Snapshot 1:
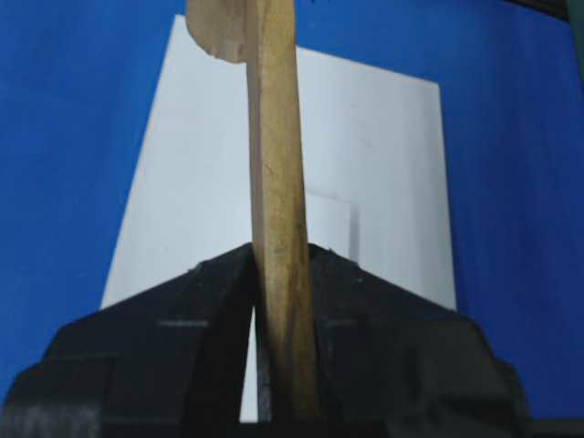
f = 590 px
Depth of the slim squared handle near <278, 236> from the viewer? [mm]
133
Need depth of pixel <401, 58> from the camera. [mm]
504
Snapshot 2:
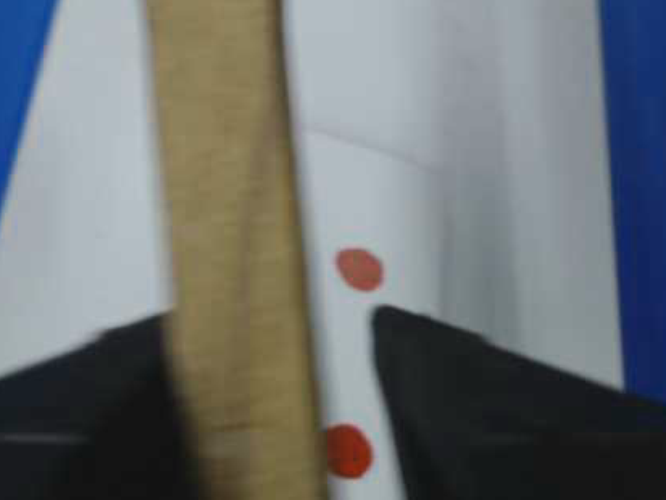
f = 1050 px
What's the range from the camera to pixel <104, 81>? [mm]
360
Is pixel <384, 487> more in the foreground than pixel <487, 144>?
yes
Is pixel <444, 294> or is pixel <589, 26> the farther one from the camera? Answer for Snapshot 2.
pixel <589, 26>
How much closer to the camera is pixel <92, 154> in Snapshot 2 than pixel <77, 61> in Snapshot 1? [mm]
75
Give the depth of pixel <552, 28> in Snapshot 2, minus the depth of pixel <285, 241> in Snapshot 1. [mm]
322
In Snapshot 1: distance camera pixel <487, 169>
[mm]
465
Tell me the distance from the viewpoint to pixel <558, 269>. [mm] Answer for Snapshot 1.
434
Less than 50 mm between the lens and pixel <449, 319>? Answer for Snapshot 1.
no
